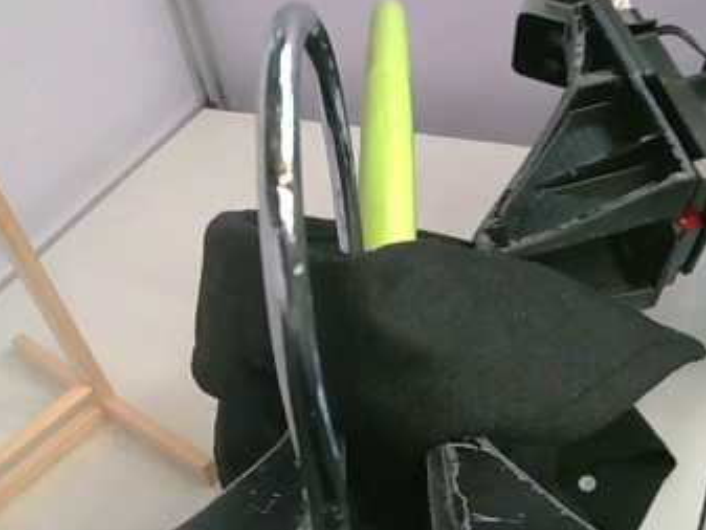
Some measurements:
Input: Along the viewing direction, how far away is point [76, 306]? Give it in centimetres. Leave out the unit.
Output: 82.9
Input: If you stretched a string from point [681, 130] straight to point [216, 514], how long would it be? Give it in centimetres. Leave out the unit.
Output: 27.1
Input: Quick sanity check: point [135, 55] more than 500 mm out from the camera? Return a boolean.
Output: True
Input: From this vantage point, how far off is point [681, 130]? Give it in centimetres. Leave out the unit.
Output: 30.4
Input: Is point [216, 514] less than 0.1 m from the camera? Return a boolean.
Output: True
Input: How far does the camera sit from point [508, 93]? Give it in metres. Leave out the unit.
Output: 0.932
